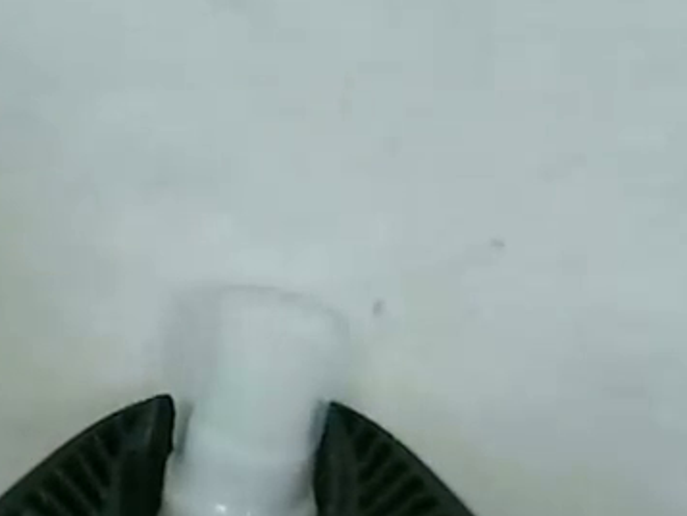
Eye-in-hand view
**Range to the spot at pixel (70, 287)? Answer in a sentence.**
The estimated depth of the spot at pixel (70, 287) from the camera is 144 millimetres.

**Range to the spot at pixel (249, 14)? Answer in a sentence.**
The estimated depth of the spot at pixel (249, 14) from the camera is 131 millimetres.

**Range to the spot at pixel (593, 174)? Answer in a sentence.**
The estimated depth of the spot at pixel (593, 174) from the camera is 135 millimetres.

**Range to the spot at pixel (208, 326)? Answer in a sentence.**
The estimated depth of the spot at pixel (208, 326) from the camera is 143 millimetres.

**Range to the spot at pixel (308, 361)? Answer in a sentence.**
The estimated depth of the spot at pixel (308, 361) from the camera is 136 millimetres.

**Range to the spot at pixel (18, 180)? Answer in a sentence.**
The estimated depth of the spot at pixel (18, 180) from the camera is 140 millimetres.

